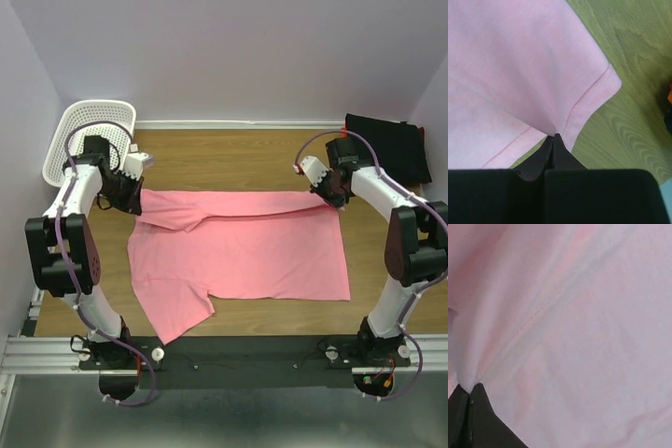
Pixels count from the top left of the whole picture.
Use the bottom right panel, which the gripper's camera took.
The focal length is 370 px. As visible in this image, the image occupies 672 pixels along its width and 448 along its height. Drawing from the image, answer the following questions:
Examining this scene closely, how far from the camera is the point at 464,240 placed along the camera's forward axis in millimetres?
199

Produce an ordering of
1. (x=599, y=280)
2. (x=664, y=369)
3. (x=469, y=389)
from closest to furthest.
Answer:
1. (x=469, y=389)
2. (x=599, y=280)
3. (x=664, y=369)

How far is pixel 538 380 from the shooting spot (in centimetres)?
25.1

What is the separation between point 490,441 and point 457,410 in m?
0.025

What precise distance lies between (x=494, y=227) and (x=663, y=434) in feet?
0.704

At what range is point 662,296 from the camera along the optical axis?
268 millimetres

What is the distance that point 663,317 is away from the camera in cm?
27.5

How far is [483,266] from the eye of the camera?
8.16 inches

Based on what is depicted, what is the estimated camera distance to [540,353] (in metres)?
0.244

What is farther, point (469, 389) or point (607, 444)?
point (607, 444)

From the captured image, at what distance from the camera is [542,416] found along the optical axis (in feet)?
0.861

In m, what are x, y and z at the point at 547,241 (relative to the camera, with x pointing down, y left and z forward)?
(-0.047, 0.007, 0.189)

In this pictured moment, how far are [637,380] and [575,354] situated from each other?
2.27 inches

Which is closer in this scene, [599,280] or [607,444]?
[599,280]

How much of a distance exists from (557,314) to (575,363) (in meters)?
0.041

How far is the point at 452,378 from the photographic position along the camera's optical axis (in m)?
0.223

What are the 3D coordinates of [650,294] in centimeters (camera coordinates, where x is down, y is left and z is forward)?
(-2.7, -5.8, 26.3)
